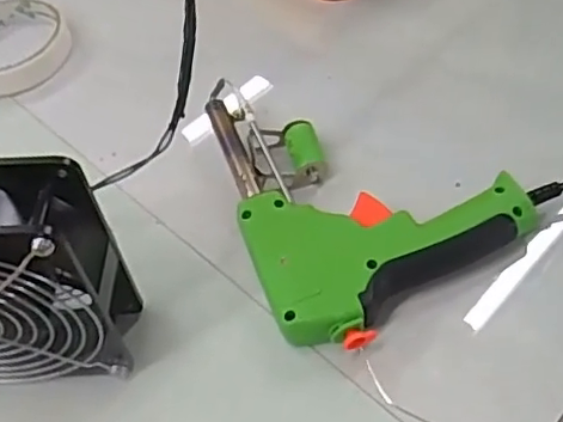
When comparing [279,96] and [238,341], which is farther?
[279,96]

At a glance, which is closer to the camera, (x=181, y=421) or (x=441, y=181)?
(x=181, y=421)

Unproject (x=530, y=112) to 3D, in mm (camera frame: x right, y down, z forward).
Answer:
(159, -63, 438)

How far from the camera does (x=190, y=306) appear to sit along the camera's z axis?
0.382 m

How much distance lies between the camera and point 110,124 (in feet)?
1.563

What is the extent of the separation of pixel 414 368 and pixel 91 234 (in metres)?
0.165

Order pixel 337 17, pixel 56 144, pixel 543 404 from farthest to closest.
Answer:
1. pixel 337 17
2. pixel 56 144
3. pixel 543 404

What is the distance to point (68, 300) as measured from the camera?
1.061 feet

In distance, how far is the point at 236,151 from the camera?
1.350 feet

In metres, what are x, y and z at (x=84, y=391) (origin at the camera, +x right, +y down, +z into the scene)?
(-0.095, 0.088, 0.353)

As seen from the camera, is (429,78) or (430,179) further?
(429,78)

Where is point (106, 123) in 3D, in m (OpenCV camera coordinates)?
(-0.114, -0.057, 0.477)

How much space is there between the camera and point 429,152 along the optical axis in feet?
1.436

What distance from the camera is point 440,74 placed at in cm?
47.6

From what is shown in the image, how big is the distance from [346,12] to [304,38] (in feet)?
0.152

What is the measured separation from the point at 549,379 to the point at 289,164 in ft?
0.615

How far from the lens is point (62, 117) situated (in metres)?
0.483

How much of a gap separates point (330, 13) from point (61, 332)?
0.311m

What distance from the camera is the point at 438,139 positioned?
443 millimetres

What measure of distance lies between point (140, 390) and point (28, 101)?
241 millimetres

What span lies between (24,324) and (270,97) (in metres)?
0.221

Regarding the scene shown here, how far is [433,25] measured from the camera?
19.99 inches

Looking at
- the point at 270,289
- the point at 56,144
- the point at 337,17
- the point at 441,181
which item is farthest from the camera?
the point at 337,17
